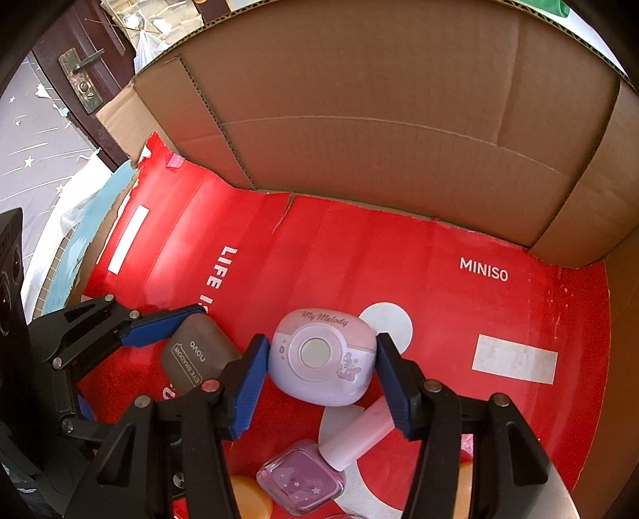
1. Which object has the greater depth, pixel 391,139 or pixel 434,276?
Pixel 434,276.
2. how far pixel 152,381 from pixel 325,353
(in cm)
~14.2 centimetres.
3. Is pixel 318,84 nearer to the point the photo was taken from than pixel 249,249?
Yes.
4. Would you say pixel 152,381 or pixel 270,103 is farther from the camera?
Pixel 152,381.
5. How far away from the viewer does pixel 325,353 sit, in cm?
~10.2 centimetres.
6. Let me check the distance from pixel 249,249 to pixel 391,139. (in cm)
~11.6 centimetres.
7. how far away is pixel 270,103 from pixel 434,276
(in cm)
~13.4 centimetres.
